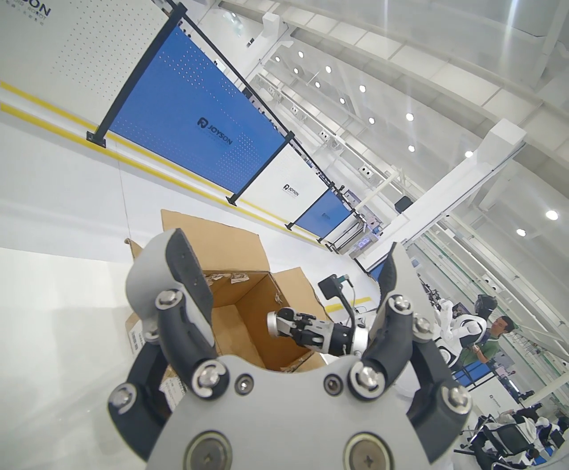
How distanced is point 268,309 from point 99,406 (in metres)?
0.375

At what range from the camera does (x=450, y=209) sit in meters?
6.208

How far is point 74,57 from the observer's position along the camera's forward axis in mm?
1208

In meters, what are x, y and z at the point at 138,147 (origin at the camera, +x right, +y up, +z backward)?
(-1.439, 0.823, -1.939)

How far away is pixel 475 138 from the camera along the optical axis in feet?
21.141

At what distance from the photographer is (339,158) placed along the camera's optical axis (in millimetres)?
8432

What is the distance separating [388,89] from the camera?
7.755 metres

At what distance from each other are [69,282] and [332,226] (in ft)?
15.748

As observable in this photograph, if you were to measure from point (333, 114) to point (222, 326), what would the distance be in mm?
9959

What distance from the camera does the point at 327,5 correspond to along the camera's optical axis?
736.0cm

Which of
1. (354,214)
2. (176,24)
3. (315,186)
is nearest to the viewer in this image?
(176,24)

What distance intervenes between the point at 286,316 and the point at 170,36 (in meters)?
2.013

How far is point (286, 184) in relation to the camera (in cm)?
312.1

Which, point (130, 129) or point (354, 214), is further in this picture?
point (354, 214)

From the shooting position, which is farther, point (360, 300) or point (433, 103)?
point (433, 103)

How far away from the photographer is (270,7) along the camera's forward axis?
26.895 feet

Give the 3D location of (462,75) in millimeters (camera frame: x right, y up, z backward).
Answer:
(5322, 4932, -6012)

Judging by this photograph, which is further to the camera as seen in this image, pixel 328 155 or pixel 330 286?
pixel 328 155

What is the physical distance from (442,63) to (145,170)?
9079 millimetres

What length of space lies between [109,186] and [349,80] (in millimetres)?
9792

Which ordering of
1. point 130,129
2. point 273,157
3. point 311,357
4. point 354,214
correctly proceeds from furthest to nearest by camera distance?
point 354,214 → point 273,157 → point 130,129 → point 311,357

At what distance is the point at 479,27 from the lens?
192.94 inches

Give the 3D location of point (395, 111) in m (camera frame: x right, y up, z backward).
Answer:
(3.938, 4.623, -7.751)
